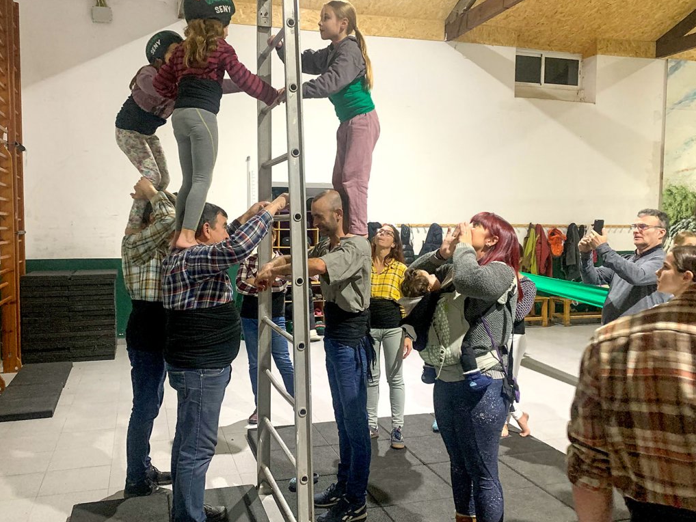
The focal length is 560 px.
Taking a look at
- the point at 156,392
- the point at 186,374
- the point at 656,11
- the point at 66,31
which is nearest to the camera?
the point at 186,374

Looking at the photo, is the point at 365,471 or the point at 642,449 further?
the point at 365,471

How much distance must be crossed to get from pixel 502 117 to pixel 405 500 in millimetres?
6353

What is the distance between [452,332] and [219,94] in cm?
131

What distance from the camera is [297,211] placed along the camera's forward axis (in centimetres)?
203

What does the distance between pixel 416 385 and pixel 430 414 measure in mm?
911

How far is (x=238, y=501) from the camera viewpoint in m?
2.78

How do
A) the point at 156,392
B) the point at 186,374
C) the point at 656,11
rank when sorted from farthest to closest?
the point at 656,11
the point at 156,392
the point at 186,374

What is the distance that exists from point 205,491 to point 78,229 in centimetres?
450

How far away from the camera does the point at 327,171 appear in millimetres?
7206

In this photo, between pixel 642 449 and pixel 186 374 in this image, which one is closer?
pixel 642 449

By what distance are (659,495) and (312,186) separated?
20.9 feet

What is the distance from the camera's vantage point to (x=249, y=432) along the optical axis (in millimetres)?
3356

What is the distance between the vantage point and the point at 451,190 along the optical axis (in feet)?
25.6

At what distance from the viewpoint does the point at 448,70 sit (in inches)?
304

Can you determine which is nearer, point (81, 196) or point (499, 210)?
point (81, 196)

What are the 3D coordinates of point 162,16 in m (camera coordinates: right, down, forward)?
(-2.19, -2.89, 6.51)

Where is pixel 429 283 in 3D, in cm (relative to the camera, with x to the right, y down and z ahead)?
(32, 9, 225)

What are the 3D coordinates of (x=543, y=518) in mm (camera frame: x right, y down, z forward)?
(924, 1223, 2698)

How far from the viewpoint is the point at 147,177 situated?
8.75 ft

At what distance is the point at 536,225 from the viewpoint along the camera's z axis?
805cm

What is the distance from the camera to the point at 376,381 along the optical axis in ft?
11.8

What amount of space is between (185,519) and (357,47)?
2048mm
